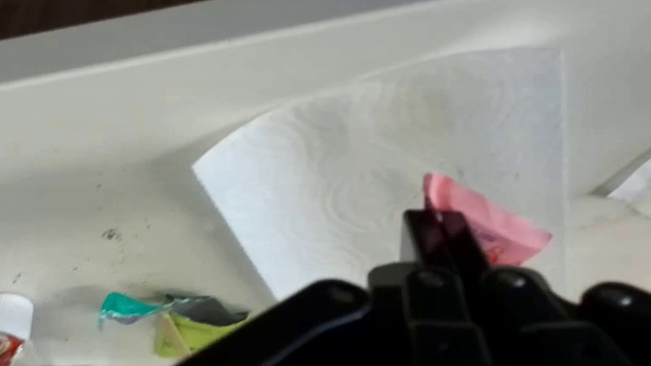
<question>Say the depth of the white sheet at 354,148.</question>
<answer>It's 32.2 centimetres away.</answer>
<question>I need to know: is the small pink paper at 502,222 over 10 centimetres from the camera? Return a boolean.</question>
<answer>True</answer>
<question>I'm wondering how far pixel 205,115 is from the white sheet at 354,148.</question>
<answer>Roughly 7.7 centimetres.</answer>
